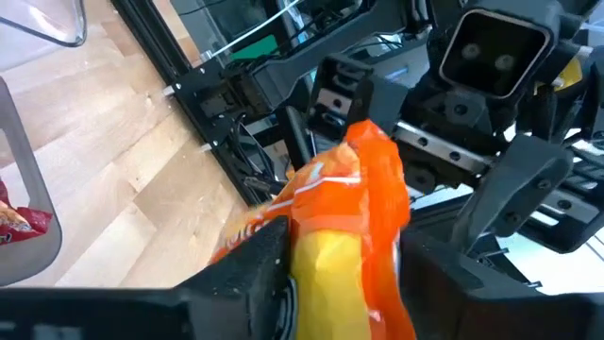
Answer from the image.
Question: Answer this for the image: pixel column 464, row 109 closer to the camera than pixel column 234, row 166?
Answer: yep

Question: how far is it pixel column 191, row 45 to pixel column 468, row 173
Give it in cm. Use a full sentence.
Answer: The segment joining pixel column 191, row 45 and pixel column 468, row 173 has a length of 59.0 cm.

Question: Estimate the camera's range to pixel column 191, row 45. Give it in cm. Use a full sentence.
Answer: Relative to the camera, pixel column 191, row 45 sits at a depth of 60.5 cm.

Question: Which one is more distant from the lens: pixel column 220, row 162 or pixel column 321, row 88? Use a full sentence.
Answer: Looking at pixel column 220, row 162 and pixel column 321, row 88, the one further back is pixel column 220, row 162.

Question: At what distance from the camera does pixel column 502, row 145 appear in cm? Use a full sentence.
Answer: The distance between the lens and pixel column 502, row 145 is 17.7 cm.

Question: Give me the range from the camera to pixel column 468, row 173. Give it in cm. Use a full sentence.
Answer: The range from the camera to pixel column 468, row 173 is 18.3 cm.

